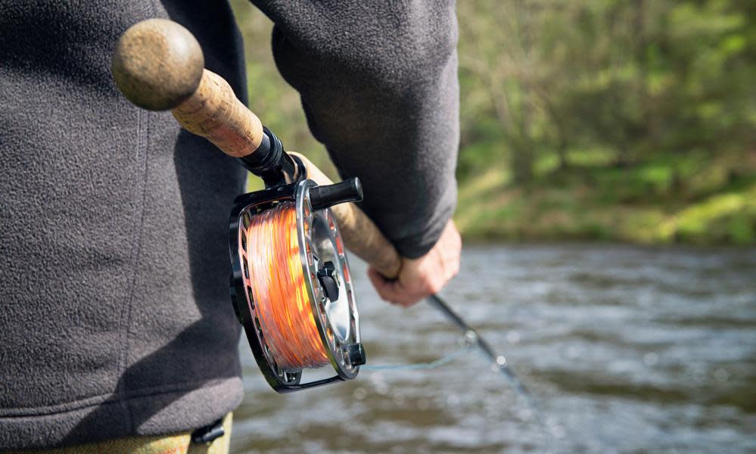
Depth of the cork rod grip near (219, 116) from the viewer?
approximately 64.5 cm
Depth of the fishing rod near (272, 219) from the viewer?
approximately 74.8 cm
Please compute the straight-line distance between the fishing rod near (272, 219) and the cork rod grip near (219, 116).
approximately 12.1 cm
